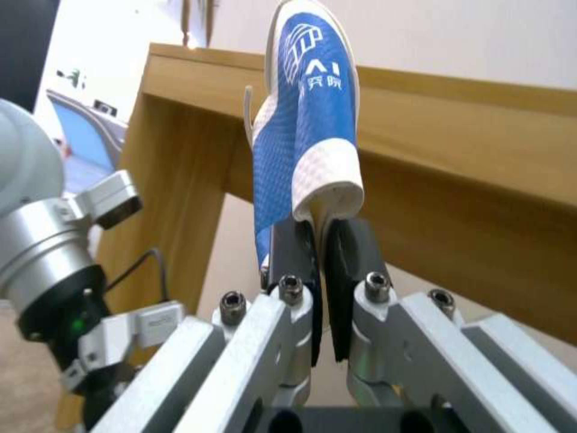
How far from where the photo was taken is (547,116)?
31.5 cm

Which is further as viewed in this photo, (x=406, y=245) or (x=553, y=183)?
(x=406, y=245)

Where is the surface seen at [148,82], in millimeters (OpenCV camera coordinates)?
(-326, -232, 673)

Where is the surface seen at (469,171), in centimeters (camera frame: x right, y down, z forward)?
(21.4, -3.9, 34.5)

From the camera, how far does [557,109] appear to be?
0.312 meters

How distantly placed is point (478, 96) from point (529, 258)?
16.63 inches

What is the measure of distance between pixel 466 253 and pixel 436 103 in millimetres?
410

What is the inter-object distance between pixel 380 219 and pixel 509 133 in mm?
429

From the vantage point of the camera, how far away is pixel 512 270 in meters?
0.624

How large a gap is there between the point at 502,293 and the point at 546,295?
7.3 cm

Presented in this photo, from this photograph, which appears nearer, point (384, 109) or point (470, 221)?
point (384, 109)

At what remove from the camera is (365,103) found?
40.7 cm

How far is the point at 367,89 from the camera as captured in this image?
0.408 metres

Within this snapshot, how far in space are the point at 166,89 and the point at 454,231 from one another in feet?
2.314

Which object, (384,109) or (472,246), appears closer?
(384,109)

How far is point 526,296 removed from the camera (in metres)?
0.609

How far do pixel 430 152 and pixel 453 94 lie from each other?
59mm

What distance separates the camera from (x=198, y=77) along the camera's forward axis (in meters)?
0.639

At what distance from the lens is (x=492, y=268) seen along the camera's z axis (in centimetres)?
64.2

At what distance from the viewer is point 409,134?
1.238ft

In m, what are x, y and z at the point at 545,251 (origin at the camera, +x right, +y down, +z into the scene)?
(0.529, 0.055, 0.597)
